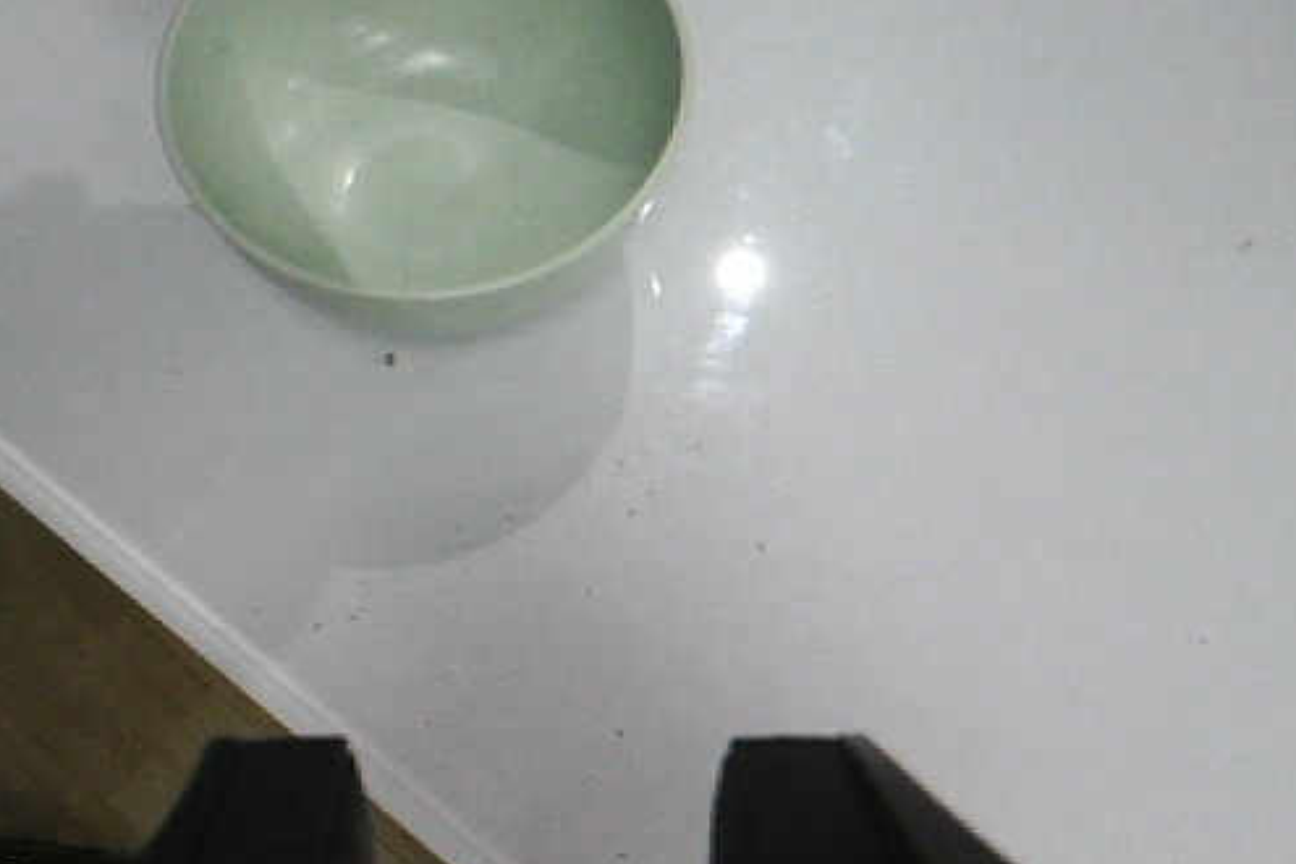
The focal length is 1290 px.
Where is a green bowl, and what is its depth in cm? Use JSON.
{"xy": [422, 85], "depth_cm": 38.4}
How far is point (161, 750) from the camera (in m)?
1.098
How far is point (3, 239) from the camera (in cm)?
37.9
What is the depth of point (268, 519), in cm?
34.3
